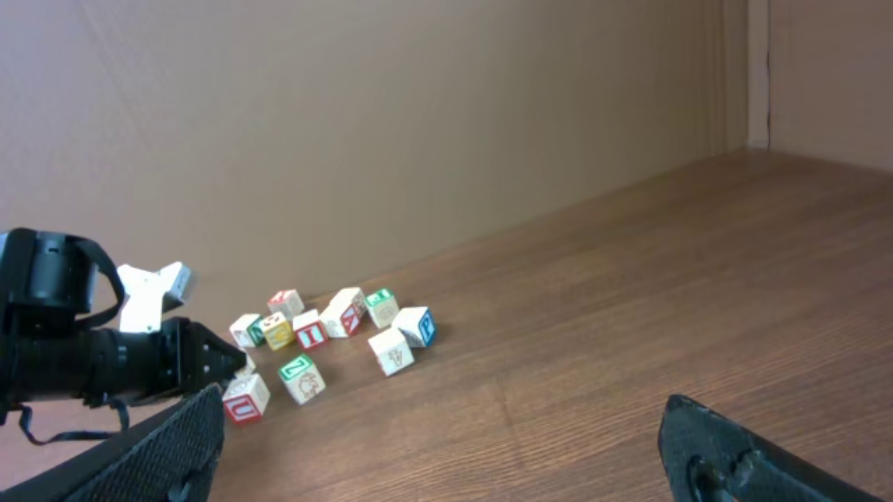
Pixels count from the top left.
(1) Scanning the photo bottom row first and moving up, which gets encountered earlier, the green-and-white cube located at column 380, row 300 or the football cube located at column 246, row 396?
Solution: The football cube
(2) Rotate this image 180 degrees: would the football cube located at column 246, row 396 then appear lower than the green-and-white cube located at column 380, row 300?
Solution: No
(3) Is the list [the football cube located at column 246, row 396, the green-and-white cube located at column 380, row 300] already sorted by image x from largest to smallest, with x growing rightward?
Solution: No
(4) Rotate the picture 90 degrees clockwise. Does the green-and-white cube located at column 380, row 300 end up above or below the football cube located at column 246, row 396?
Solution: Below
